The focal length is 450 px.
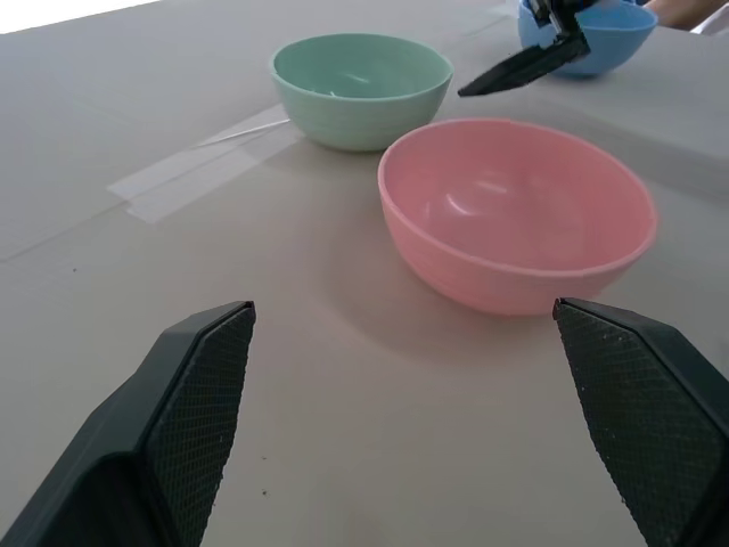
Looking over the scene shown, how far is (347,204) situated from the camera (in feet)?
0.953

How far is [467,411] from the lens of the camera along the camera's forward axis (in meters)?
0.190

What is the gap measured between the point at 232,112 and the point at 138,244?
16.6 cm

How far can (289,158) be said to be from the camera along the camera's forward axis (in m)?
0.329

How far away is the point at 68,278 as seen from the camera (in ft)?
0.802

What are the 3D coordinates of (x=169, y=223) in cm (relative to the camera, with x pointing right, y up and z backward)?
(-12.2, 3.2, -27.8)

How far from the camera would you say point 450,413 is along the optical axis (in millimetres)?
190

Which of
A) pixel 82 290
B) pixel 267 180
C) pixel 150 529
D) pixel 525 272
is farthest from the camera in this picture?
pixel 267 180

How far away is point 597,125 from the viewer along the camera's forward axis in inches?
15.03

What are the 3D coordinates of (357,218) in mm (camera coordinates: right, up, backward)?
(-5, 36, -281)

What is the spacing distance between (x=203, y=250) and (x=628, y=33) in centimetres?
43.5

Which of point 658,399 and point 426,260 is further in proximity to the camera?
point 426,260

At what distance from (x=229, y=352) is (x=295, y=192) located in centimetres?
22.7

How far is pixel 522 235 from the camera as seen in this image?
266mm

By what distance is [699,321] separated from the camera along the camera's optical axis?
0.229 meters

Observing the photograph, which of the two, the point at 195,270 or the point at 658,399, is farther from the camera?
the point at 195,270

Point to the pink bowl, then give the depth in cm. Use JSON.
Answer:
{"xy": [518, 217], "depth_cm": 27.5}

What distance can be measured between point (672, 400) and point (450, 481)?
0.397 ft
